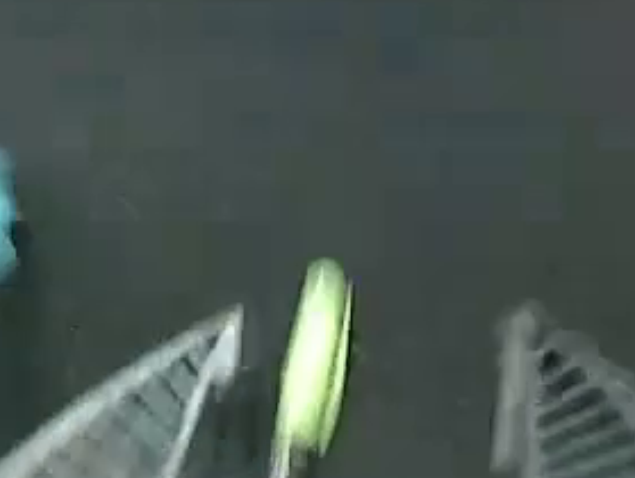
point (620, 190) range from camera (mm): 323
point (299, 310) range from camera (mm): 303
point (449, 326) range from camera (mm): 303
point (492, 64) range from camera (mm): 339
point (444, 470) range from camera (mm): 287
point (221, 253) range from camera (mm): 309
